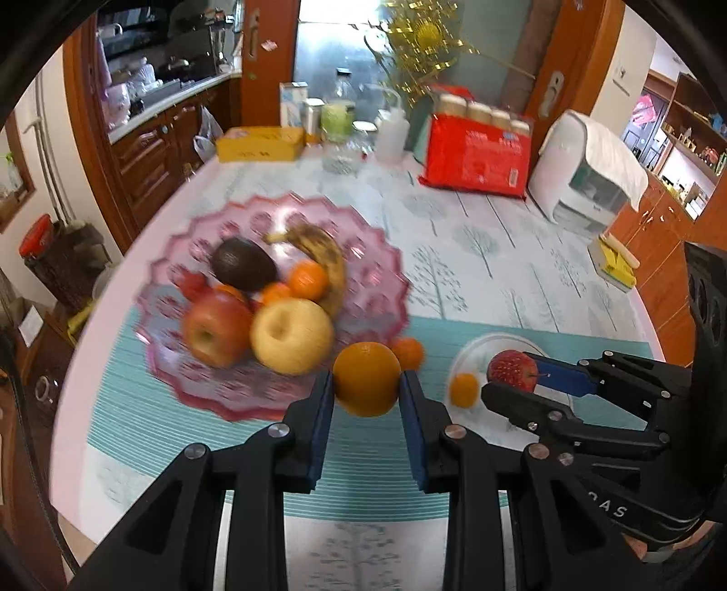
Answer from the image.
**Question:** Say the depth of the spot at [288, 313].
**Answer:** 22.9 centimetres.

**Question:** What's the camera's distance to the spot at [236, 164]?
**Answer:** 49.4 centimetres.

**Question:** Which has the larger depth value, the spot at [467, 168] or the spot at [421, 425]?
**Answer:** The spot at [467, 168].

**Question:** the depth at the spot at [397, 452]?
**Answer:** 23.9 centimetres.

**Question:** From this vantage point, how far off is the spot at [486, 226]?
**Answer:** 48.1 centimetres.

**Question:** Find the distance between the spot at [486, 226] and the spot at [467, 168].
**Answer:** 13.1 centimetres.

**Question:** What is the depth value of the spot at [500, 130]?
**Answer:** 45.2 centimetres.

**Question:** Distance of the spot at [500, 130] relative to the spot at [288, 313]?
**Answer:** 56.9 centimetres.

